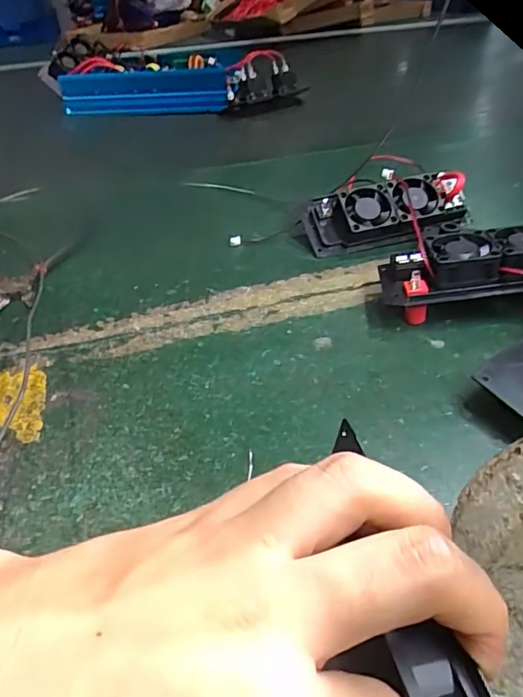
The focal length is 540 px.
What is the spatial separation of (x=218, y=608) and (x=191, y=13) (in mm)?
1650

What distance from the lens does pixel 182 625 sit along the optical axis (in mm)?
131

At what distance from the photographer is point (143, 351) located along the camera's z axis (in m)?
0.36

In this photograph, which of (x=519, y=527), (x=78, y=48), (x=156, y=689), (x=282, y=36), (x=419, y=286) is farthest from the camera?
(x=282, y=36)

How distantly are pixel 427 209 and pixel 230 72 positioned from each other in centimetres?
53.1

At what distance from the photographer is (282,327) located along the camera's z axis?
0.37 metres

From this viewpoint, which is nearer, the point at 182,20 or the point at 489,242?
the point at 489,242

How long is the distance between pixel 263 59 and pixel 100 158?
1.304ft

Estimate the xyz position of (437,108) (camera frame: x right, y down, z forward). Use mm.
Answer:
(276, -378, 852)

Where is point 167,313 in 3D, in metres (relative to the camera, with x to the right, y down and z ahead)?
(-0.068, -0.025, 0.392)

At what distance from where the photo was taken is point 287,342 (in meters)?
0.36

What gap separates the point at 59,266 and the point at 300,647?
0.39m

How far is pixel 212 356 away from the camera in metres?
0.35

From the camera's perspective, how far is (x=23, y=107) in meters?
1.09

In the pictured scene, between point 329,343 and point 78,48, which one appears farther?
point 78,48

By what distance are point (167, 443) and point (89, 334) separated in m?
0.12

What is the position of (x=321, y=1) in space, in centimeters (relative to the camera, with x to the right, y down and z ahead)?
(13.5, -78.0, 121.8)

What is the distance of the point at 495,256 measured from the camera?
0.34 m

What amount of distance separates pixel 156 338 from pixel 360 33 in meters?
1.31

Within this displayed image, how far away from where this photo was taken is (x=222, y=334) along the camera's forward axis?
14.56 inches

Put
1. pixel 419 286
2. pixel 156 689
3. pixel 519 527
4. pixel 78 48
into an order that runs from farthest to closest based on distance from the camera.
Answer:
1. pixel 78 48
2. pixel 419 286
3. pixel 519 527
4. pixel 156 689

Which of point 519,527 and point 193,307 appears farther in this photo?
point 193,307

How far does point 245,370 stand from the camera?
13.28 inches
